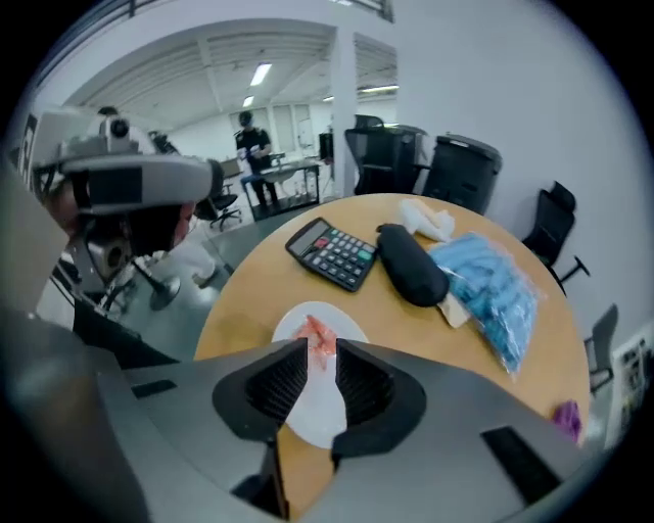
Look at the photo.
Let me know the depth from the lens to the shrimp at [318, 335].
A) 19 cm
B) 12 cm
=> A
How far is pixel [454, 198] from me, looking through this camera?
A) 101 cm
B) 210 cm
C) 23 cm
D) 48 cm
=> A
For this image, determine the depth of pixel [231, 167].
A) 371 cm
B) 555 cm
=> A
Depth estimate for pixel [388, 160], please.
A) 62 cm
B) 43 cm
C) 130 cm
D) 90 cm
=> C
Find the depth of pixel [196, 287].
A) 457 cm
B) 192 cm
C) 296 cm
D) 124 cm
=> D
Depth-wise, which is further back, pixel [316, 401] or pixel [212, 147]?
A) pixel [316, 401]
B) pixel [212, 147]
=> B
